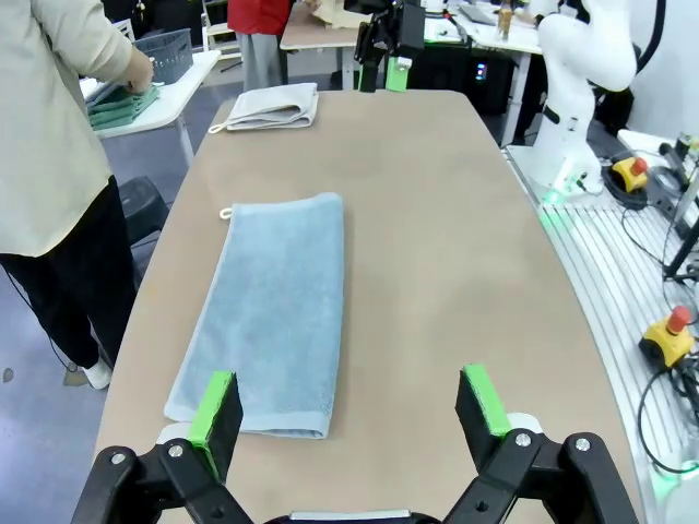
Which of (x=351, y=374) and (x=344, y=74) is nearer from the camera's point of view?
(x=351, y=374)

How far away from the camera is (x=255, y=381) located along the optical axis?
413 millimetres

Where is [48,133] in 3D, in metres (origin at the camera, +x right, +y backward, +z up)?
(-0.512, -0.516, 0.230)

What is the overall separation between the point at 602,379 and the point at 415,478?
9.99 inches

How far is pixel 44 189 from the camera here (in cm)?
54.5

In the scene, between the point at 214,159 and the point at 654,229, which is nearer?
the point at 214,159

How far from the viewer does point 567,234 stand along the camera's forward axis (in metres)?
0.761

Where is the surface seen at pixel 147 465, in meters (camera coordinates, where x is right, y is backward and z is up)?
(-0.056, -0.092, -0.055)

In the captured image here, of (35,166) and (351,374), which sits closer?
(351,374)

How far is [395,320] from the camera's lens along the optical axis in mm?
465

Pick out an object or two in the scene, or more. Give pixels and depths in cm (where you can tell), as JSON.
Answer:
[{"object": "light blue towel", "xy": [273, 306], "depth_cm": 48.1}, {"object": "cream-white towel", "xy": [269, 108], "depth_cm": 77.1}, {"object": "dark wire basket", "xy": [164, 49]}]

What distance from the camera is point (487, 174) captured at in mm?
659

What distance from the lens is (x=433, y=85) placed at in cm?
181.4

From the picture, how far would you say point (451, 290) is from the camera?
492 mm

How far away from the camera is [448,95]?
0.885m

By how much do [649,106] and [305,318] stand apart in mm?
3477

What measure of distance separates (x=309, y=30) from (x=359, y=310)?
172.1cm

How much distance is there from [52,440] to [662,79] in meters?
4.336
